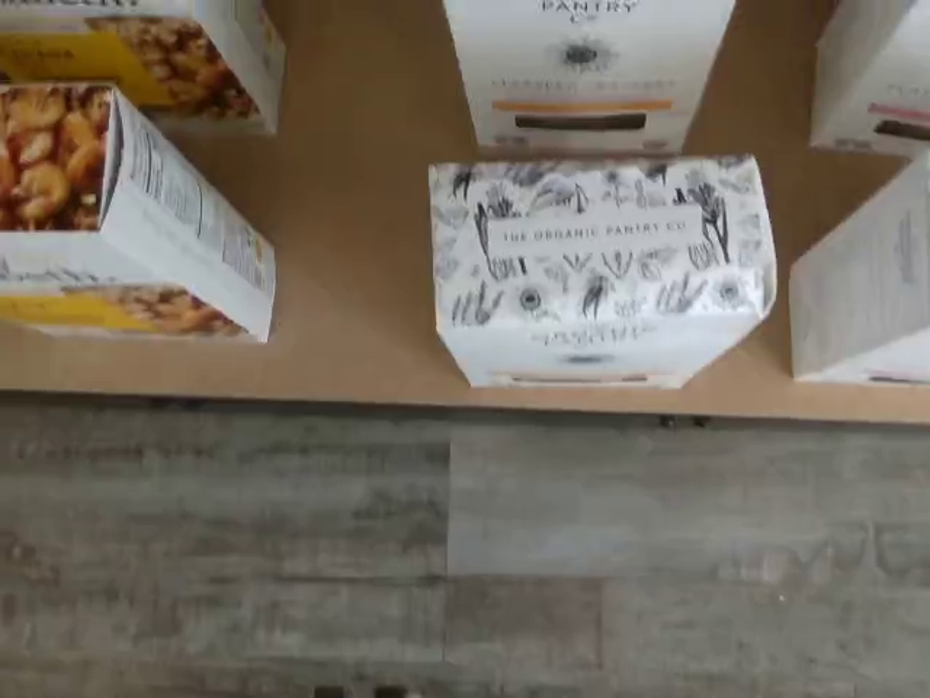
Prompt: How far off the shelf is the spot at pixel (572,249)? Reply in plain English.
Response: The spot at pixel (572,249) is 0.19 metres above the shelf.

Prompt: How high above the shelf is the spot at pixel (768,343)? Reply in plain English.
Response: Relative to the shelf, the height of the spot at pixel (768,343) is 0.00 metres.

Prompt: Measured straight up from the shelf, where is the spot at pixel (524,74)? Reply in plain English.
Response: The spot at pixel (524,74) is 0.10 metres above the shelf.

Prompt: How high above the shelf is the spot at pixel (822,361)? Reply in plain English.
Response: Relative to the shelf, the height of the spot at pixel (822,361) is 0.06 metres.

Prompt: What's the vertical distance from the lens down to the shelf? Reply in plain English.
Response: The camera is 0.50 metres above the shelf.

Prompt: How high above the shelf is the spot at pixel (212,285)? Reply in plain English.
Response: Relative to the shelf, the height of the spot at pixel (212,285) is 0.10 metres.

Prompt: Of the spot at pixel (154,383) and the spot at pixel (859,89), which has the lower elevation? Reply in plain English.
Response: The one that's lower is the spot at pixel (154,383).

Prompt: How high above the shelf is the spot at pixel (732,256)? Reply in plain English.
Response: Relative to the shelf, the height of the spot at pixel (732,256) is 0.19 metres.

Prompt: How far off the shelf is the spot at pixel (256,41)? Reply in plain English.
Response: Relative to the shelf, the height of the spot at pixel (256,41) is 0.05 metres.

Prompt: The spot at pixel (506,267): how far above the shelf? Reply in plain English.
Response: Measured up from the shelf, the spot at pixel (506,267) is at 0.19 metres.

